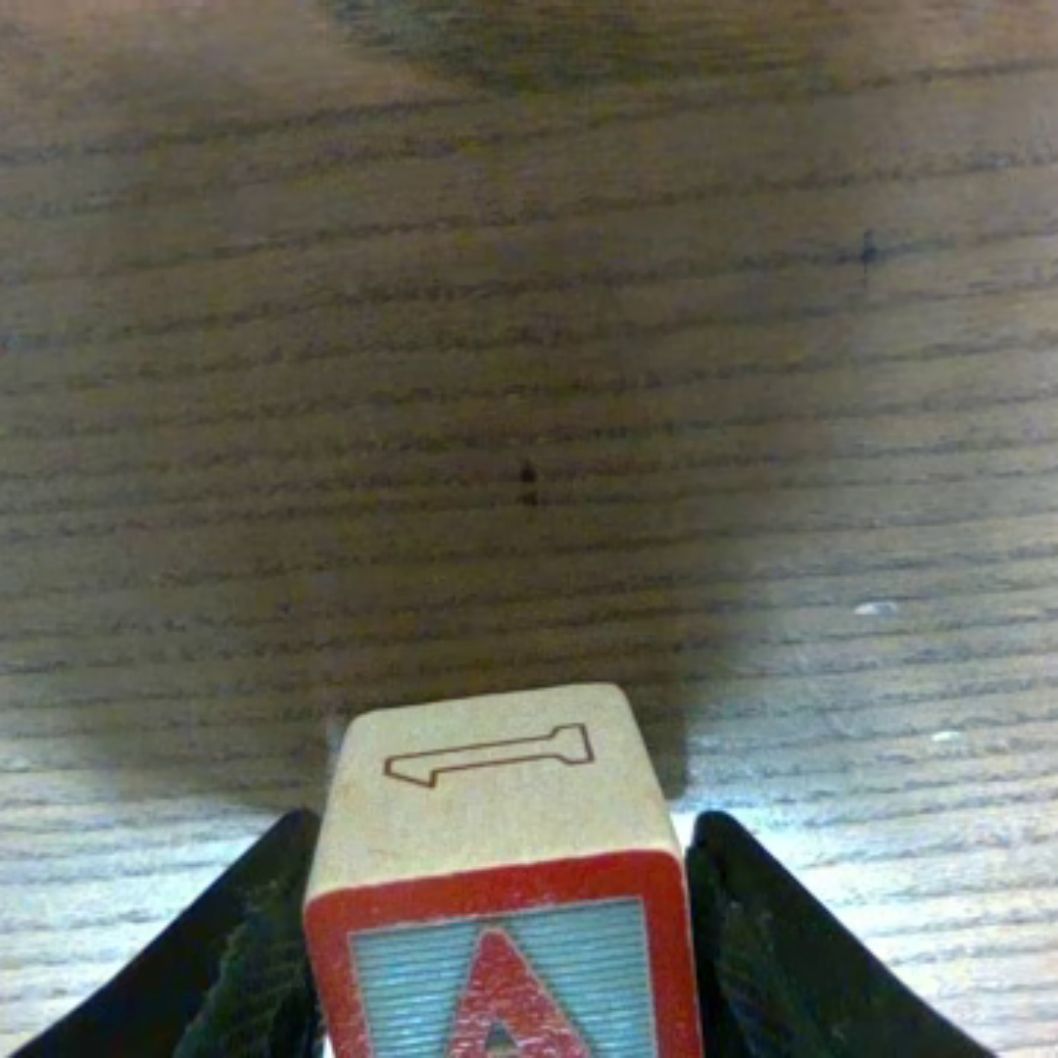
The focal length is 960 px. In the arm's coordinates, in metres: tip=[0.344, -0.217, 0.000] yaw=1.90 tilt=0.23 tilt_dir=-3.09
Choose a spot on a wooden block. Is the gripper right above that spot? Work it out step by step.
Wooden block: pixel (489, 780)
Spot straight below the gripper: (489, 867)
Offset right in the image ≈ -0.001 m
Offset up in the image ≈ 0.014 m
Image right, in the arm's axes = (cos(yaw), sin(yaw)) = (cos(1.90), sin(1.90)) = (-0.323, 0.946)
Image up, in the arm's axes = (-sin(yaw), cos(yaw)) = (-0.946, -0.323)
Move = offset right · image right + offset up · image up = -0.001 · (-0.323, 0.946) + 0.014 · (-0.946, -0.323) = (-0.013, -0.005) m
Target = tip + move = (0.344, -0.217) + (-0.013, -0.005) = (0.331, -0.222) m
Distance to move = √((-0.013)² + (-0.005)²) = 0.014 m
Lined up (within 0.02 m)? 0.014 < 0.02, so yes
